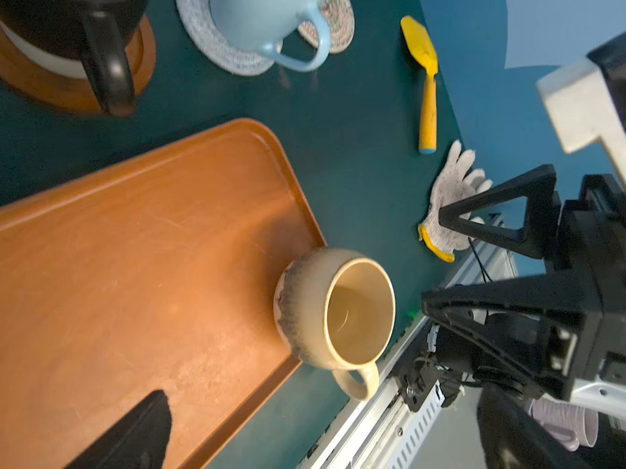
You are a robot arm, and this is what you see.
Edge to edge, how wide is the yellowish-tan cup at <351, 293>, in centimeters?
11.0 cm
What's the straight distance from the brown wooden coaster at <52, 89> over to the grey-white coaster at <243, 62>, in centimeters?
14.8 cm
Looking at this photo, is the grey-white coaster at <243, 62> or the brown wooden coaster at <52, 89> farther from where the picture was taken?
the grey-white coaster
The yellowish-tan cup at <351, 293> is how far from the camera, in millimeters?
297 mm
